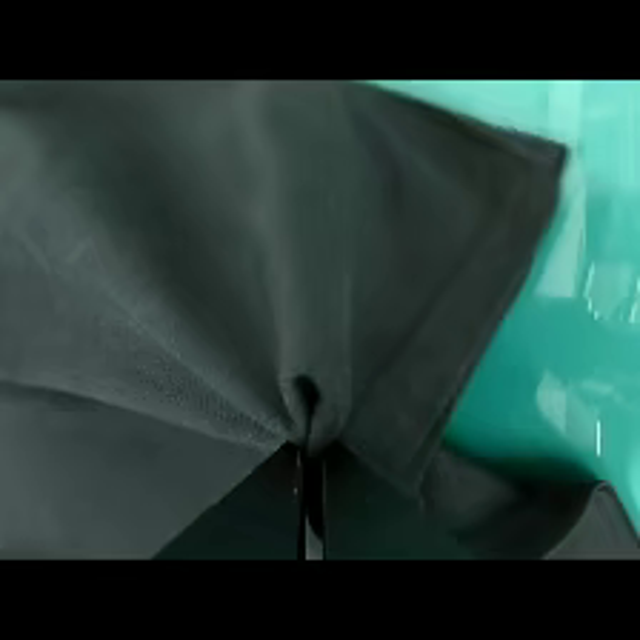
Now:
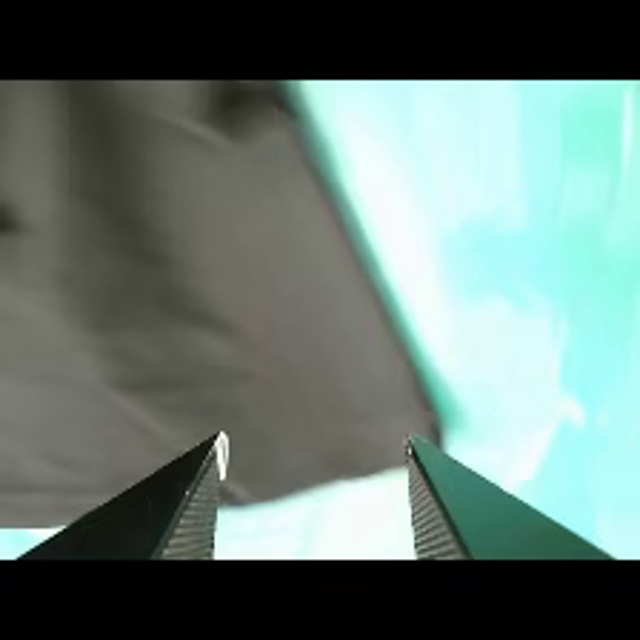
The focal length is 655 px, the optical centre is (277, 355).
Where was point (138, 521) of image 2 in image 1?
on the gripper
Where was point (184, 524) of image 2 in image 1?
on the gripper
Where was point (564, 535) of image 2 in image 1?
on the gripper
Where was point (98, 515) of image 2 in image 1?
on the gripper
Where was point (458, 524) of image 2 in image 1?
on the gripper
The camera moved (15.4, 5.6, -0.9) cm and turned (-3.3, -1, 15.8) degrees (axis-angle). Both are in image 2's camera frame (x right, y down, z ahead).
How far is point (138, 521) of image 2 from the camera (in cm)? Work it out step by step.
Same point in image 1: it moves with the camera, so can't triangulate
Estimated depth ~ 11.7 cm
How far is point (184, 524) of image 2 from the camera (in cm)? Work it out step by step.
Same point in image 1: it moves with the camera, so can't triangulate
Estimated depth ~ 13.5 cm
